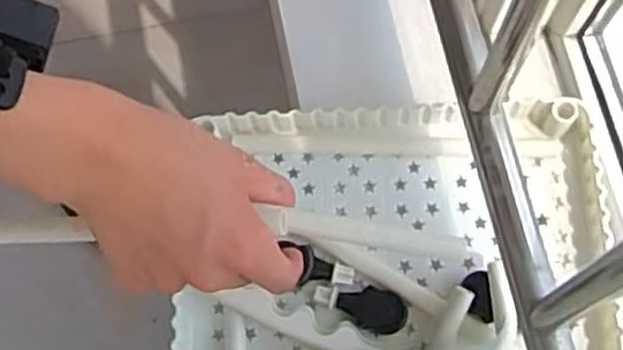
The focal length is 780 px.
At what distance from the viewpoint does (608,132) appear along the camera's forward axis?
539 mm

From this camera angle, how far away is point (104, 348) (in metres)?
0.971

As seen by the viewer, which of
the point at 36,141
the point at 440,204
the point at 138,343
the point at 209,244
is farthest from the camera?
the point at 138,343

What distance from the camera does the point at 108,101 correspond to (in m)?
0.341

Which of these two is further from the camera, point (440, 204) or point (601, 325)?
point (440, 204)

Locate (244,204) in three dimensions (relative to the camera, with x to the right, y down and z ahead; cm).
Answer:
(-3.2, 1.4, 36.8)

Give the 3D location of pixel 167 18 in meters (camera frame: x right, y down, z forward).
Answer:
(-0.207, -0.224, 1.120)

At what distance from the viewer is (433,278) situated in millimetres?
533

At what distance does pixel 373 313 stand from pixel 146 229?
0.213 m

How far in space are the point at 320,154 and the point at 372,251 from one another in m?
0.080

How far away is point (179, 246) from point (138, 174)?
40 mm

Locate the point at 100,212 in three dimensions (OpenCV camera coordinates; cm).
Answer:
(-9.5, 1.7, 34.9)

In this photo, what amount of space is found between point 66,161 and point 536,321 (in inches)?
9.96

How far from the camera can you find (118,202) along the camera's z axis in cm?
34.2

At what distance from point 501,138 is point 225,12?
73.9 centimetres

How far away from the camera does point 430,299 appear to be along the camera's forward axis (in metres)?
0.525

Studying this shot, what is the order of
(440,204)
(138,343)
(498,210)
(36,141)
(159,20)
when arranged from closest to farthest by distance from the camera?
(36,141), (498,210), (440,204), (138,343), (159,20)

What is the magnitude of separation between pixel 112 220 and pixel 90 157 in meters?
0.034

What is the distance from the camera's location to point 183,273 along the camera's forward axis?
36.4cm

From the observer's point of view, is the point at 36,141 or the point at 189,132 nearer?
the point at 36,141

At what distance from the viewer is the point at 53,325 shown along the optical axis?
976 millimetres

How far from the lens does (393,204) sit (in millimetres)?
556
